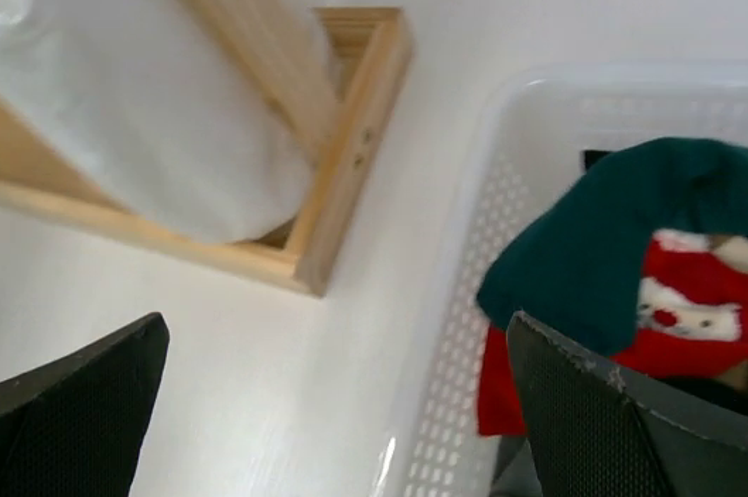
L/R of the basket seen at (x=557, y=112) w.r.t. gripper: right
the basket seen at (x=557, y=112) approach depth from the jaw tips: 18.5 cm
